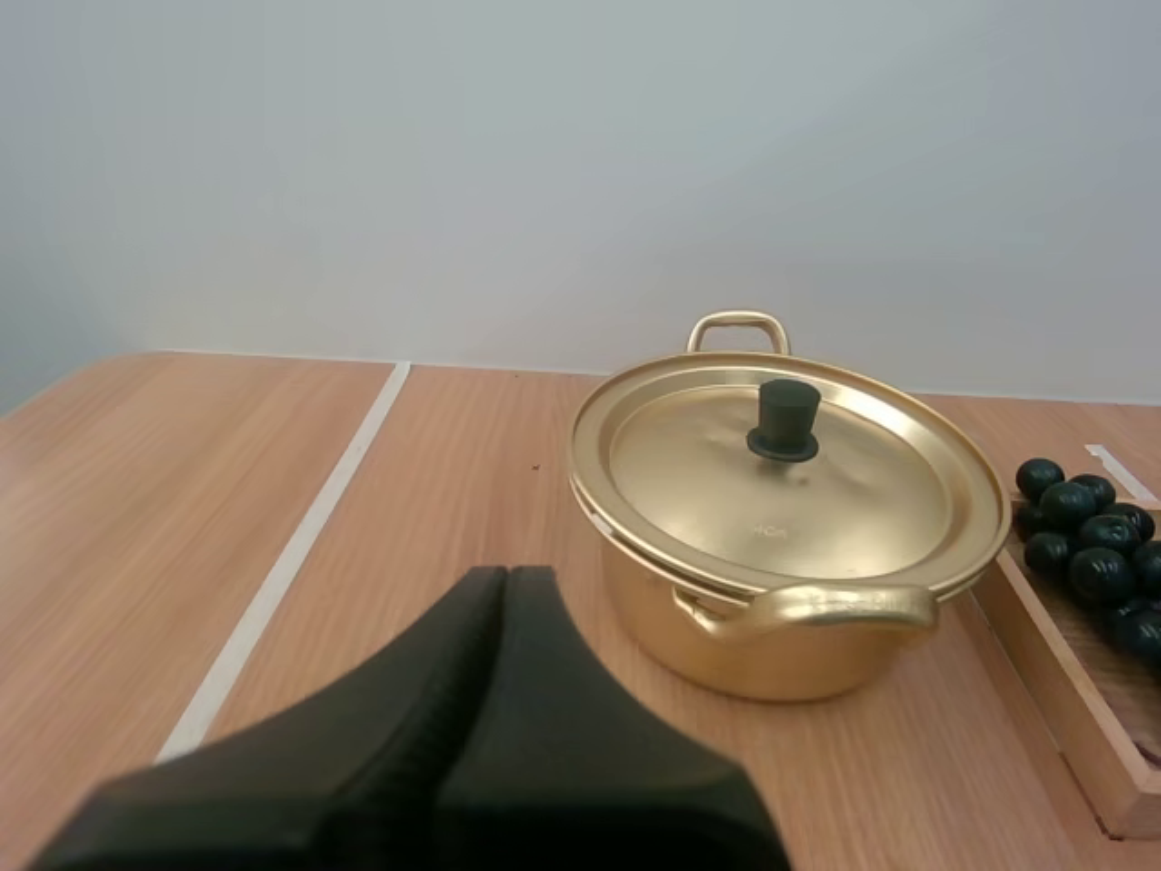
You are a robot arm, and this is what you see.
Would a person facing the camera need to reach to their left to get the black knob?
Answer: yes
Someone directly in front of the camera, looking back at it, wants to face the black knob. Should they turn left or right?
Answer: left
